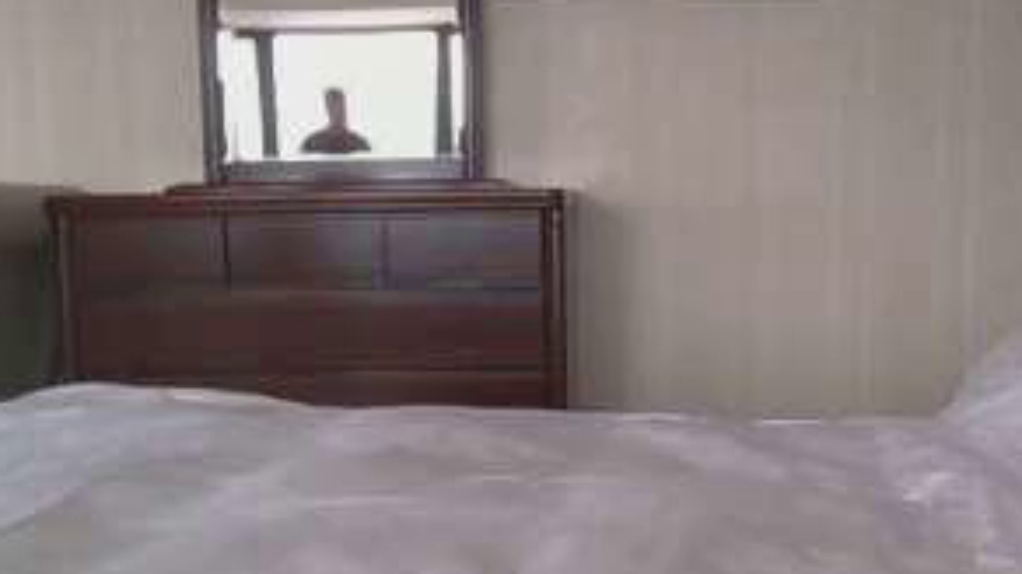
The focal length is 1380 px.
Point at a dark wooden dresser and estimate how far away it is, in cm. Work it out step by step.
Pixel: (320, 295)
Edges: (61, 294), (561, 294)
Apparent span = 561 - 61 = 500 px
Actual span ≈ 112.9 cm
Depth = focal length · actual span / apparent span = 1380 · 112.9 / 500 = 311.6 cm
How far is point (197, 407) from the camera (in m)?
1.482
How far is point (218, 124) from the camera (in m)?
3.450
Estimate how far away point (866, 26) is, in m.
3.458
